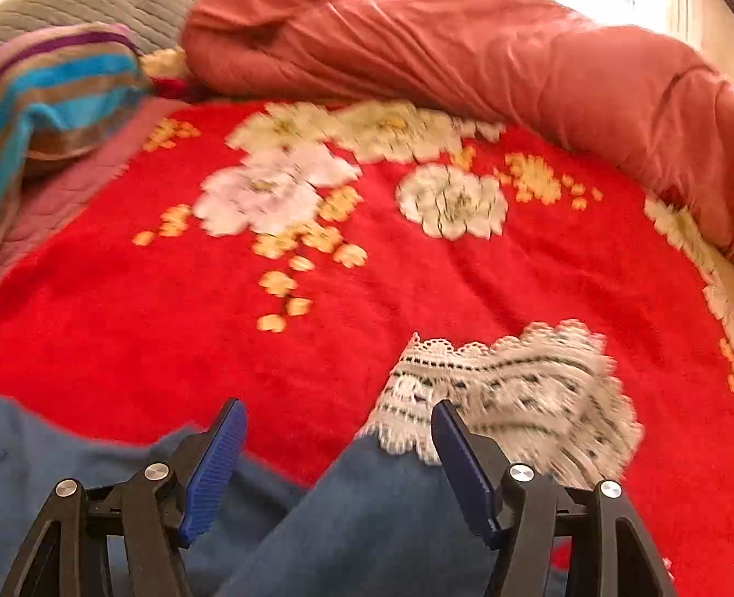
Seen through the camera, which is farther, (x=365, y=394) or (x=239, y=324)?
(x=239, y=324)

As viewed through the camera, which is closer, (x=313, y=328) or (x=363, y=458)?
(x=363, y=458)

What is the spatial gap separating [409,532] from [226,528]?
0.083 m

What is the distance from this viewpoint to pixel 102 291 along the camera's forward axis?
0.228 metres

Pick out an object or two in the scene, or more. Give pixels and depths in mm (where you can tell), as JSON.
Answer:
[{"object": "pink quilted cover", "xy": [64, 197], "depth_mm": 356}, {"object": "rolled salmon-pink quilt", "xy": [477, 45]}, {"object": "red blanket", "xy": [133, 317], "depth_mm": 208}, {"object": "lace cuff", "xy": [517, 387]}]

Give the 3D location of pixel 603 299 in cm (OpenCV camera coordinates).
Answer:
(19.3, -0.3, 22.3)

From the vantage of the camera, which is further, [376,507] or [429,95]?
[429,95]

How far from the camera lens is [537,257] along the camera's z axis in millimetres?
250

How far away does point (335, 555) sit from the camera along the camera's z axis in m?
0.105

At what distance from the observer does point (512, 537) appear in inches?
2.05

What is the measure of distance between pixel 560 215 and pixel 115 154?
2.119 ft

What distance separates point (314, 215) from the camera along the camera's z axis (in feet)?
0.893

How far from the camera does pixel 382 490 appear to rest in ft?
0.418

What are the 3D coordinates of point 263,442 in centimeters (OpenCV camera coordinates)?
(-5.2, 7.4, 15.4)

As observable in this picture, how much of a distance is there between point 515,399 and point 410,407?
0.169ft

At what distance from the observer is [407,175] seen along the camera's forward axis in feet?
1.028

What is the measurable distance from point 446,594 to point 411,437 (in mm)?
78

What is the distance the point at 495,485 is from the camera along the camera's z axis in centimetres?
6.9
